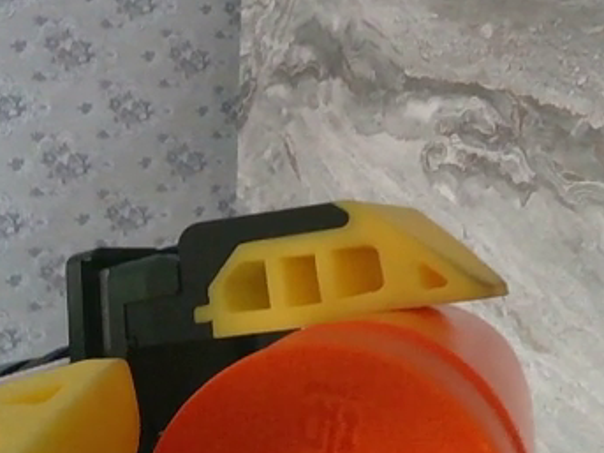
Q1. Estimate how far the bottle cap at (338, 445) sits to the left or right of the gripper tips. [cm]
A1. left by 0.4cm

